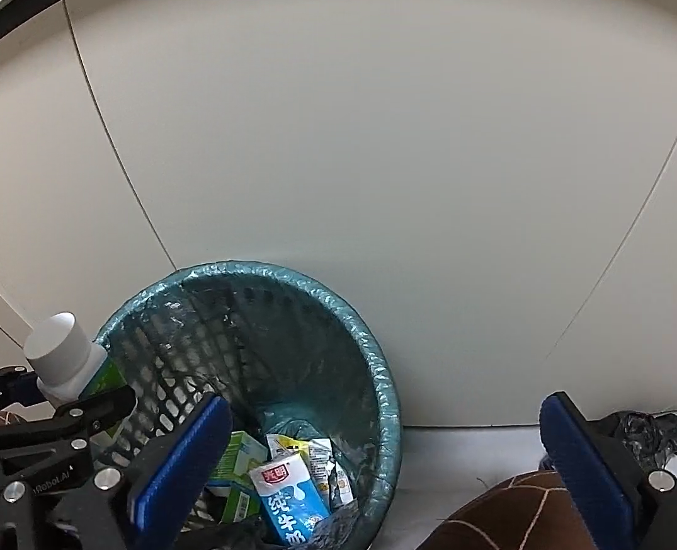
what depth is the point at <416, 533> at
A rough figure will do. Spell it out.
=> fifty-six centimetres
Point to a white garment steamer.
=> white garment steamer not visible
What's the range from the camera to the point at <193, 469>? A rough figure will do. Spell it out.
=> eight centimetres
